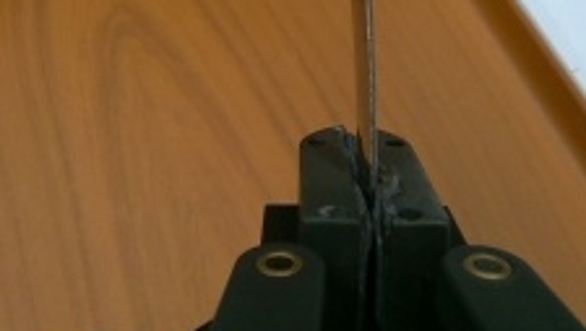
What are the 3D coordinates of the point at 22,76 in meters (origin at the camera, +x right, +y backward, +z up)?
(-0.086, -0.178, 0.028)

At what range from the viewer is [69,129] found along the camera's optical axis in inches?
6.78

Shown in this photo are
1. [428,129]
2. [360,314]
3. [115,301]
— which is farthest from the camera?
[428,129]

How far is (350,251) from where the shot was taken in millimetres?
80

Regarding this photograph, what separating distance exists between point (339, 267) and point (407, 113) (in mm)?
105

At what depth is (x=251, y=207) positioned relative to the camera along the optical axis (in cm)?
16.4

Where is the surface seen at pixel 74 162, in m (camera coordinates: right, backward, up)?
(-0.065, -0.168, 0.001)

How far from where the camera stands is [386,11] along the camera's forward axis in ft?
0.625

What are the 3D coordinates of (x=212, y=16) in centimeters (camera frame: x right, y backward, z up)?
(-2.7, -18.8, 5.0)

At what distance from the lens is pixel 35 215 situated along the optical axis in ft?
0.532

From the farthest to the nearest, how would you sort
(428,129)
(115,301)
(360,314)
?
(428,129) > (115,301) > (360,314)

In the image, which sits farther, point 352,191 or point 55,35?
point 55,35

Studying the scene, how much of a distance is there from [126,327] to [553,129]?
0.138m

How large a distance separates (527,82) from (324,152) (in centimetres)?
10.4

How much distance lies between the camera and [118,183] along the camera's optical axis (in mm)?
166

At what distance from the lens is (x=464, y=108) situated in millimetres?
178

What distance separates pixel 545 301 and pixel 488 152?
0.369 feet

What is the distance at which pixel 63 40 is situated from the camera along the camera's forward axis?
18.4cm

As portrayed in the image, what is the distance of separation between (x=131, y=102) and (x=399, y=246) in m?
0.121

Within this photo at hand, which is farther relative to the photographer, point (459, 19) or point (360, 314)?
point (459, 19)

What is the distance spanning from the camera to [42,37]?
0.184 meters

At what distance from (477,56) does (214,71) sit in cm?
8.6

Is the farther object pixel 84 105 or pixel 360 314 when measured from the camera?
pixel 84 105
